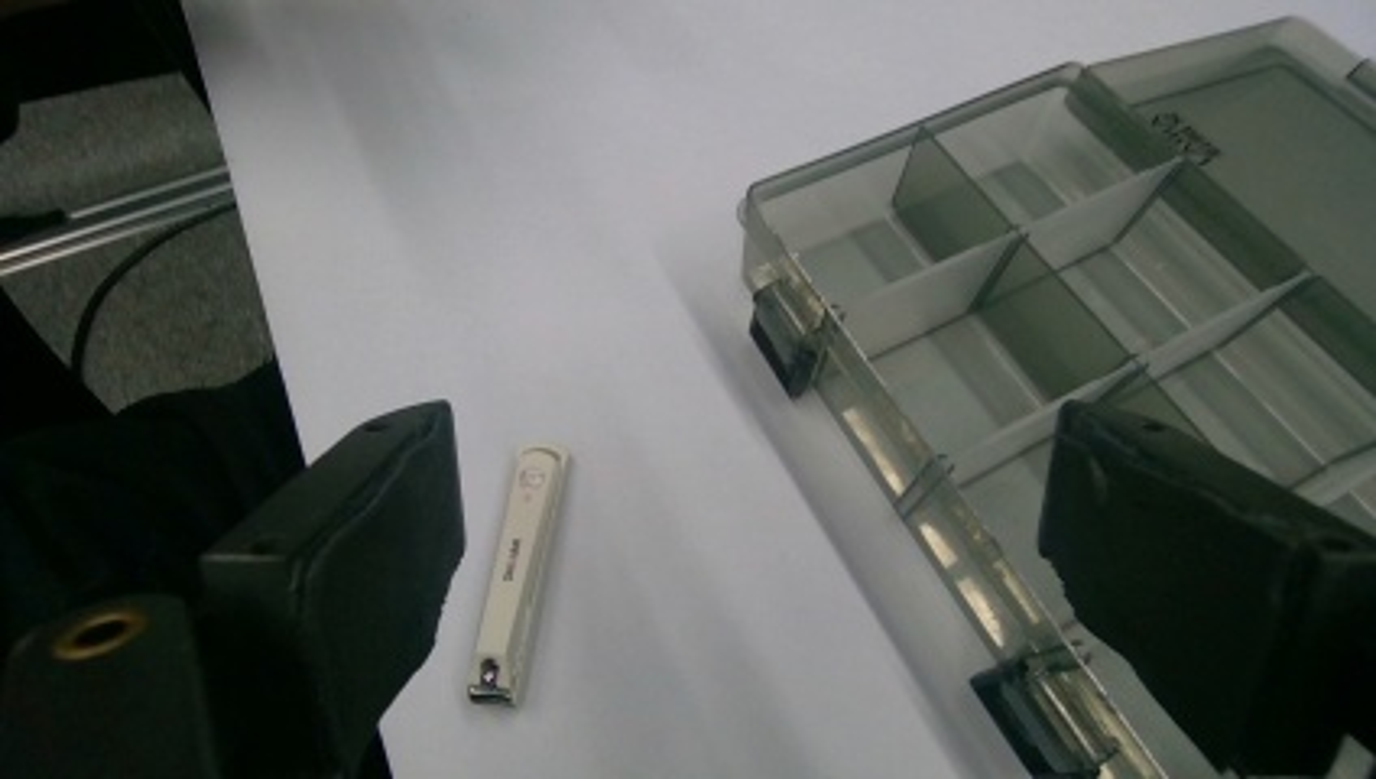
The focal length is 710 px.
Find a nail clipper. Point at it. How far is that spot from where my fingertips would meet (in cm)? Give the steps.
Where the fingertips would meet: at (742, 430), depth: about 11.2 cm
Nail clipper: at (517, 572), depth: about 18.3 cm
Forward = object depth - fingertip depth = 18.3 - 11.2 = 7.1 cm
Right of the fingertips: about -5.3 cm
Down from the fingertips: about 4.1 cm
Distance = sqrt(forward^2 + right^2 + down^2) = sqrt(7.1^2 + (-5.3)^2 + 4.1^2) = 9.8 cm
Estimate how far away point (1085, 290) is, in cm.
24.1
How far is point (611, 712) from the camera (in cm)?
18.0
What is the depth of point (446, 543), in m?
0.089
